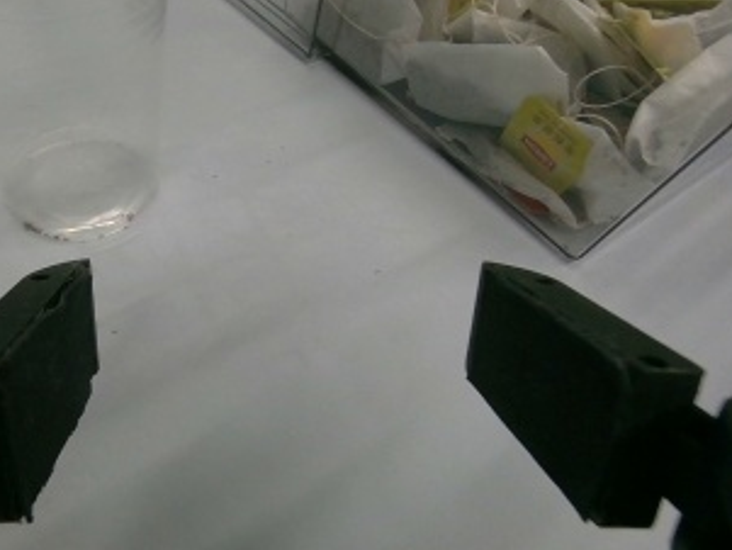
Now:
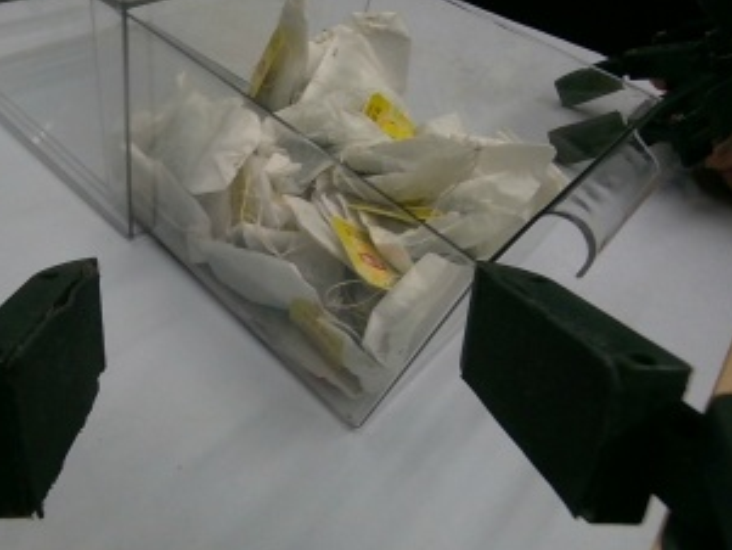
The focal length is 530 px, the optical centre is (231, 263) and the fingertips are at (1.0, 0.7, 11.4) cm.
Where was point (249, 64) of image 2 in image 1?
out of view
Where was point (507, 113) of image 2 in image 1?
out of view
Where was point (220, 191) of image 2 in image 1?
out of view
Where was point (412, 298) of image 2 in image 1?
[703, 84]
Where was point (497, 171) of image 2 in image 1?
out of view
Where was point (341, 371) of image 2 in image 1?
[565, 194]
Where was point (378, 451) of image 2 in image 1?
[606, 278]
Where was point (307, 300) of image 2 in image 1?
[549, 95]
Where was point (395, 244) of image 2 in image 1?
[683, 25]
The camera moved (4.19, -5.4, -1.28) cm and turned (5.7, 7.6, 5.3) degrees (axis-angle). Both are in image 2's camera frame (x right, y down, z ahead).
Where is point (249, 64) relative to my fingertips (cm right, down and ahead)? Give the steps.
Match in image 1: out of view, so can't triangulate
Estimated depth: about 27.6 cm
Right of the camera = (x - centre x) * depth / focal length = (249 - 231) * 27.6 / 530 = 0.9 cm
Down from the camera = (y - centre y) * depth / focal length = (64 - 263) * 27.6 / 530 = -10.4 cm
From the fingertips = (right, down, depth) - fingertips = (0.9, -10.4, 27.6) - (1.0, 0.7, 11.4) = (-0.1, -11.1, 16.2) cm
Between the fingers? no
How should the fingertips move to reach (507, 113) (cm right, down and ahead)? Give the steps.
Match in image 1: out of view, so can't triangulate
Estimated depth: about 24.3 cm
Right of the camera: about 12.8 cm
Down from the camera: about -7.0 cm
From the fingertips = (right, down, depth) - fingertips = (12.8, -7.0, 24.3) - (1.0, 0.7, 11.4) = (11.8, -7.7, 12.9) cm
Between the fingers? no
